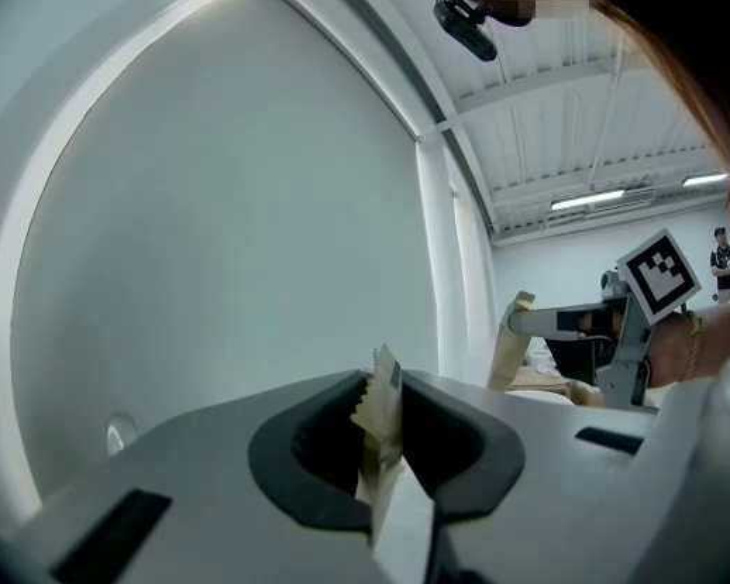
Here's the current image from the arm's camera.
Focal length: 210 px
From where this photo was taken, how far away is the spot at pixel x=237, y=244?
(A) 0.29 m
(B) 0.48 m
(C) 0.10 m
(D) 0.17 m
B
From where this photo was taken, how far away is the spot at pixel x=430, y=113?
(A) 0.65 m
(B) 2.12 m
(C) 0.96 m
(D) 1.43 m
D
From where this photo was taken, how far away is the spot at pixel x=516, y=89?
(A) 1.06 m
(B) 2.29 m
A
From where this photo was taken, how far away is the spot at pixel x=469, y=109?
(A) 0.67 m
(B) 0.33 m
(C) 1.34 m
C
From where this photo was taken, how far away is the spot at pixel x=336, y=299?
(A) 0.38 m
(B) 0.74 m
B
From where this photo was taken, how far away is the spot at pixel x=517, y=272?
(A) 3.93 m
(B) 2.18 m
A
